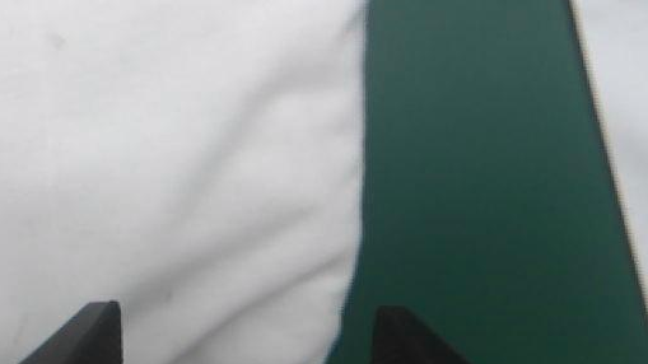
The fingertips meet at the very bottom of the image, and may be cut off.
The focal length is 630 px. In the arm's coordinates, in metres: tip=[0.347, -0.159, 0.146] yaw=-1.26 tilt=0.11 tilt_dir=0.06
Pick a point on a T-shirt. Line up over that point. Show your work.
T-shirt: pixel (91, 138)
Where the gripper would land: (237, 219)
Gap right in the picture ~ -0.045 m
Gap up in the picture ~ 0.025 m
Picture right, in the arm's axes = (cos(yaw), sin(yaw)) = (cos(-1.26), sin(-1.26)) = (0.306, -0.952)
Picture up, in the arm's axes = (-sin(yaw), cos(yaw)) = (0.952, 0.306)
Move = gap right * picture right + gap up * picture up = -0.045 * (0.306, -0.952) + 0.025 * (0.952, 0.306) = (0.010, 0.050) m
Goal = tip + move = (0.347, -0.159) + (0.010, 0.050) = (0.357, -0.109) m
Length of the move = sqrt(0.010**2 + 0.050**2) = 0.051 m
Already lined up (within 0.02 m)? 0.051 >= 0.02, so no
